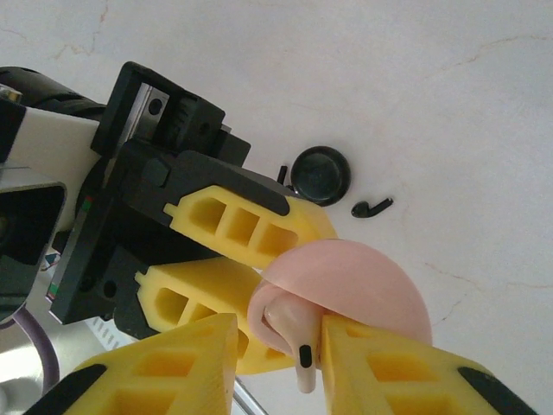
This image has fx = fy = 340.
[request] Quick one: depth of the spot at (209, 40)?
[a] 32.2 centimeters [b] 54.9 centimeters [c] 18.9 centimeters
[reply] a
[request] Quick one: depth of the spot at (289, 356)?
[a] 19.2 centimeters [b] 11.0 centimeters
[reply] b
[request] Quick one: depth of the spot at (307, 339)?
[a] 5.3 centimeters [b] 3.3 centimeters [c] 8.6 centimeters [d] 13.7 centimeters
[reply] c
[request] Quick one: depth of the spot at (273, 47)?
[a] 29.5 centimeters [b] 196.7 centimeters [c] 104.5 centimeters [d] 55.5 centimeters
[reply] a
